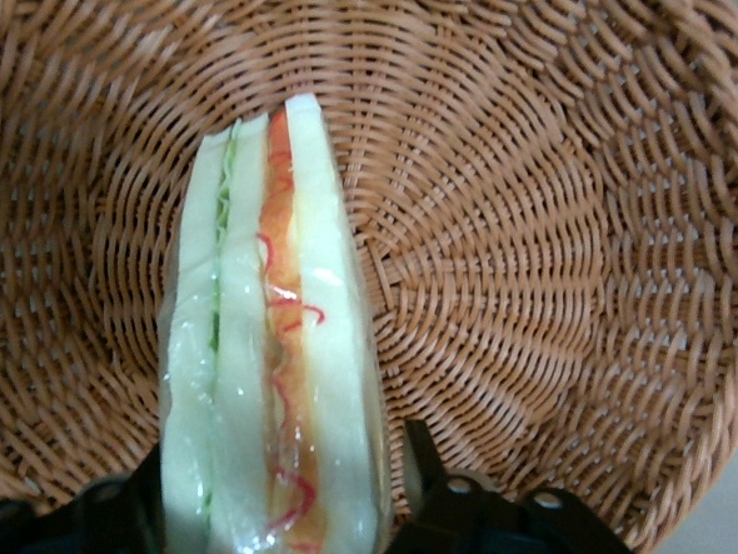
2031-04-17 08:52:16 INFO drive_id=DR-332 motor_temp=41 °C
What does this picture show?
It shows a sandwich in clear wrapping between black gripper fingers, with a brown wicker basket behind it.
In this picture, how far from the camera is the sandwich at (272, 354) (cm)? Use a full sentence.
Relative to the camera, the sandwich at (272, 354) sits at a depth of 12.0 cm.
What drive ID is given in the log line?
The drive ID is DR-332.
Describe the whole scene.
A wrapped sandwich on white bread, with green and orange-red layers of filling, is in front of a round brown woven basket. Black gripper fingers are visible on either side of it at the bottom of the photo. A small patch of pale grey surface shows past the basket's rim at the lower right.
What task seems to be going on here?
Moving a sandwich into or out of a basket
